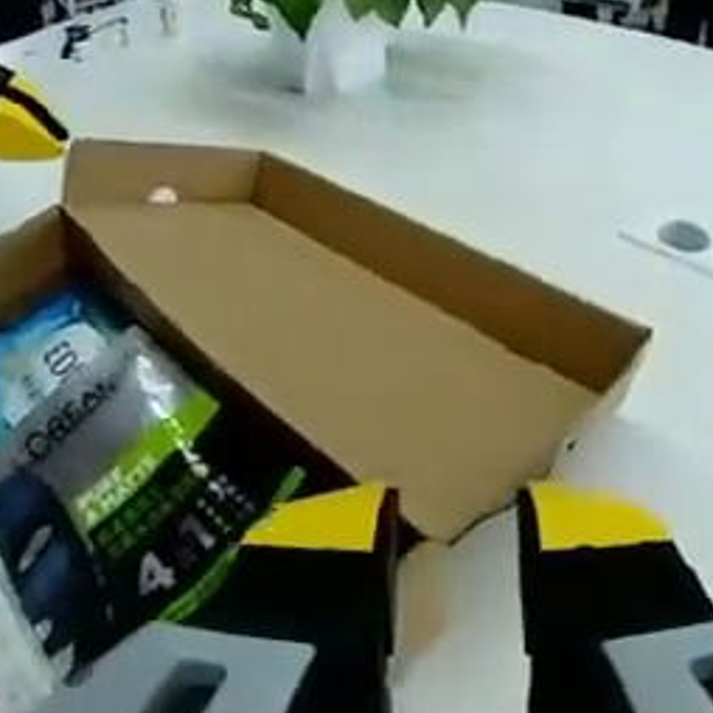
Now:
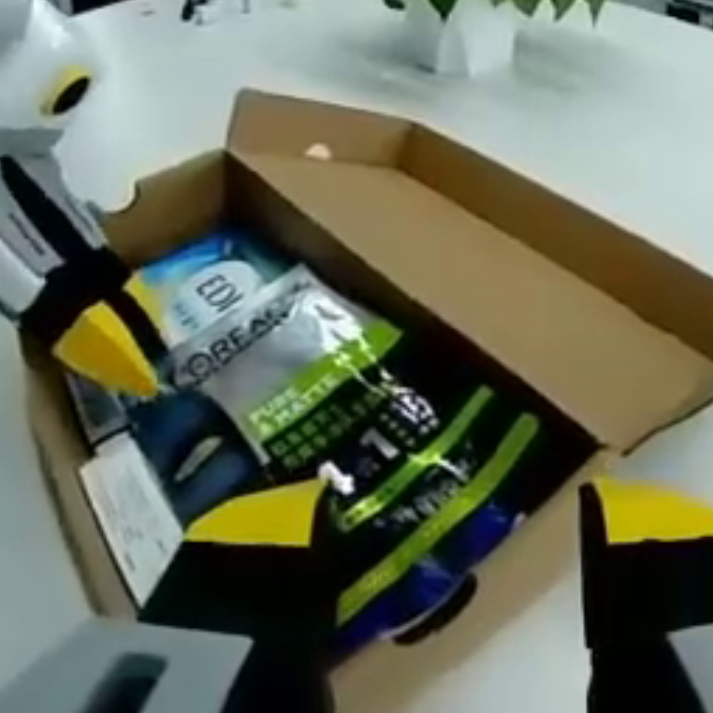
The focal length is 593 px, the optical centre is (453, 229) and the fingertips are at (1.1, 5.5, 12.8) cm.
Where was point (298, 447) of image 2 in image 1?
[121, 536]
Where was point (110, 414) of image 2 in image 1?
out of view
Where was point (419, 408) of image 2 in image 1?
[235, 491]
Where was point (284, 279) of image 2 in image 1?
[116, 345]
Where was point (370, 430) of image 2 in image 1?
[189, 516]
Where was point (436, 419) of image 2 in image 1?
[251, 504]
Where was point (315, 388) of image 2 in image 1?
[137, 470]
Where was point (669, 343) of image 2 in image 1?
[539, 376]
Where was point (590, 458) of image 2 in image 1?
[413, 549]
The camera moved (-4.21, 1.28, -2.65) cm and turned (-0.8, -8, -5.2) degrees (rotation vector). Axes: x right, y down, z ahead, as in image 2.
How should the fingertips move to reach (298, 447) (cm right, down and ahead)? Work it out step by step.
In image 1: (121, 536)
Lens distortion: too large to triangulate
Depth ≈ 20.3 cm
Right of the camera ≈ -5.7 cm
Down from the camera ≈ 8.1 cm
From the fingertips = (right, down, depth) - fingertips = (-5.7, 8.1, 20.3) - (1.1, 5.5, 12.8) = (-6.8, 2.6, 7.5) cm
Would the fingertips close on that exact spot? no
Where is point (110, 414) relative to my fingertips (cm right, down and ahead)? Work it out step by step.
In image 1: out of view, so can't triangulate
Depth ≈ 24.5 cm
Right of the camera ≈ -16.8 cm
Down from the camera ≈ 9.0 cm
From the fingertips = (right, down, depth) - fingertips = (-16.8, 9.0, 24.5) - (1.1, 5.5, 12.8) = (-17.9, 3.5, 11.7) cm
Would the fingertips close on that exact spot? no
